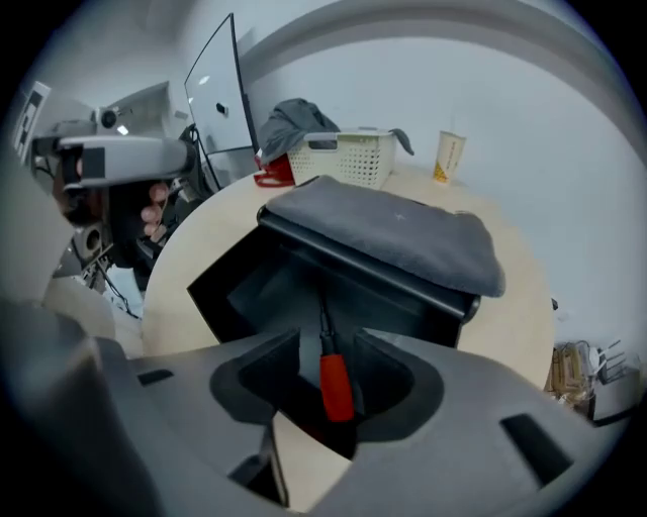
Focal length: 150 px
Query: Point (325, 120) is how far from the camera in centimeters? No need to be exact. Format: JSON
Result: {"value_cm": 35}
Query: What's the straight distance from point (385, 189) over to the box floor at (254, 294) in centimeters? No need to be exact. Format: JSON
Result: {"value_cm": 38}
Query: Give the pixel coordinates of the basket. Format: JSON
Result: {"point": [349, 161]}
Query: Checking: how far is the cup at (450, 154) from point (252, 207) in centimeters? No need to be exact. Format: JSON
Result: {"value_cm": 58}
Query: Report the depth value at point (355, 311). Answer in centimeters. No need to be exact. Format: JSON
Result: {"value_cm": 16}
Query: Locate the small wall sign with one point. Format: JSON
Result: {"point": null}
